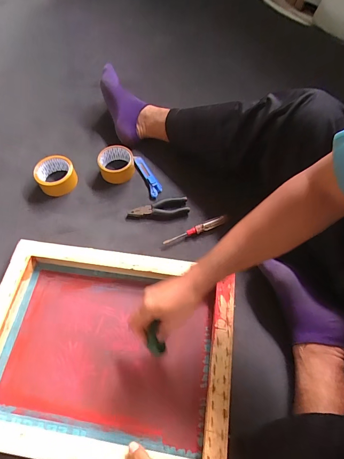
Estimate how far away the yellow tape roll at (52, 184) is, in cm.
76.2
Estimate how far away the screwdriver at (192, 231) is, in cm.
69.7
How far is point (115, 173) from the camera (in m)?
0.747
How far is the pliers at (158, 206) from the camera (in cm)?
72.7
